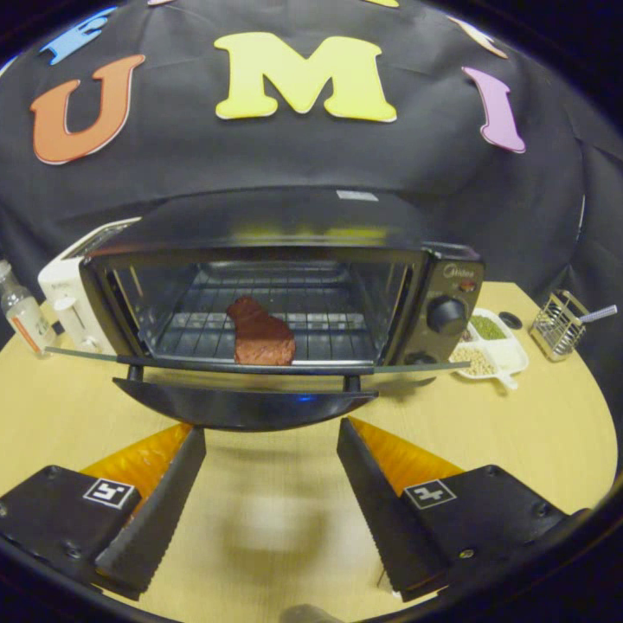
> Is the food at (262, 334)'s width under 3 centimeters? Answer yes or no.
no
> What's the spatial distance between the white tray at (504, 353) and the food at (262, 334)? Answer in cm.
36.0 centimeters
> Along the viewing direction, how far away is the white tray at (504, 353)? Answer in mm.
307 millimeters
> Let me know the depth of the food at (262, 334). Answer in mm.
286 millimeters
